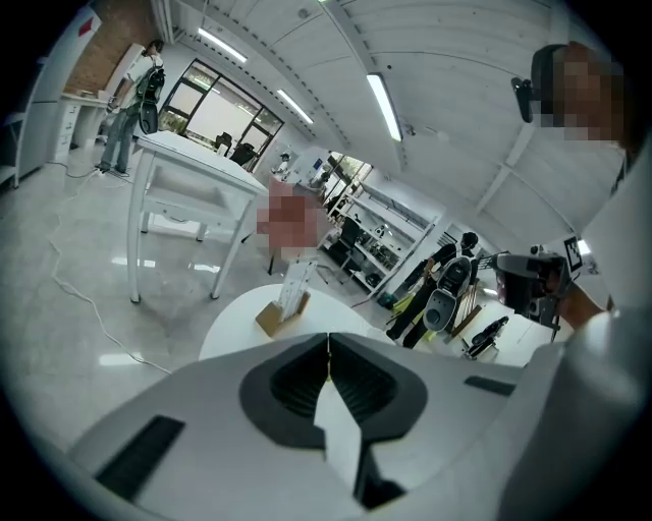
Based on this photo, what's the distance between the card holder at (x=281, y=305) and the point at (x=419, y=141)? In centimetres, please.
323.1 cm

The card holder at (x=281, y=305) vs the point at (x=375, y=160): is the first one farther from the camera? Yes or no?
no

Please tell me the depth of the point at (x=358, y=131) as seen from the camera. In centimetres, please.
288.5 cm

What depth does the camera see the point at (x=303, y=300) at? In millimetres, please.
314 mm

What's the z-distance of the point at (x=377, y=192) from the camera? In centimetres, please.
302.4 cm

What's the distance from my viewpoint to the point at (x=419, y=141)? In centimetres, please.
201.3 cm

